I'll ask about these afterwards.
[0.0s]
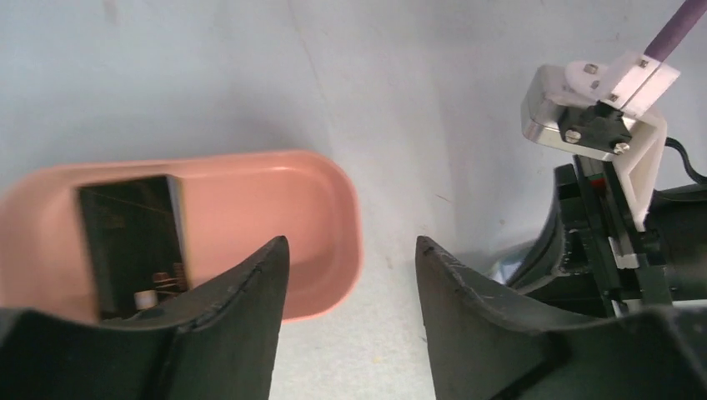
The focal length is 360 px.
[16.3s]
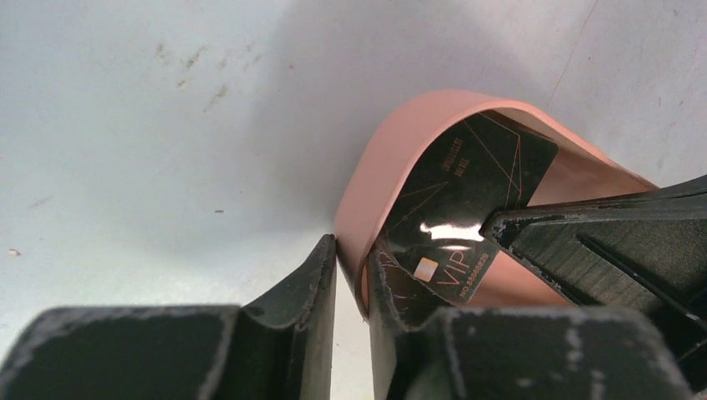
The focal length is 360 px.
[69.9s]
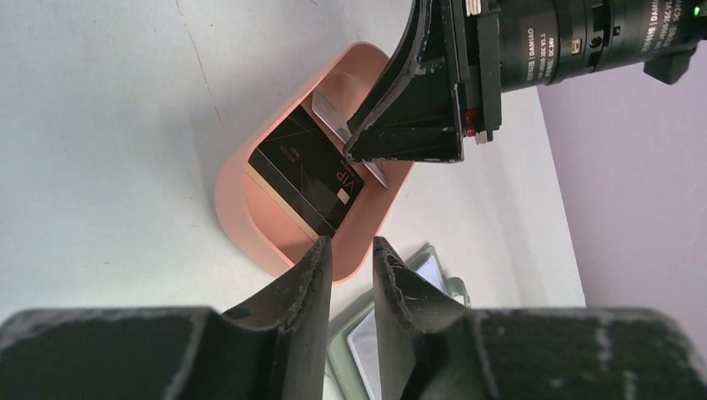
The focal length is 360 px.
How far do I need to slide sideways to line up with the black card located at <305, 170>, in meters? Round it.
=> 0.03 m to the left
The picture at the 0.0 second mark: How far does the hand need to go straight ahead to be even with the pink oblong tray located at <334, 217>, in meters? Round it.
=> Approximately 0.07 m
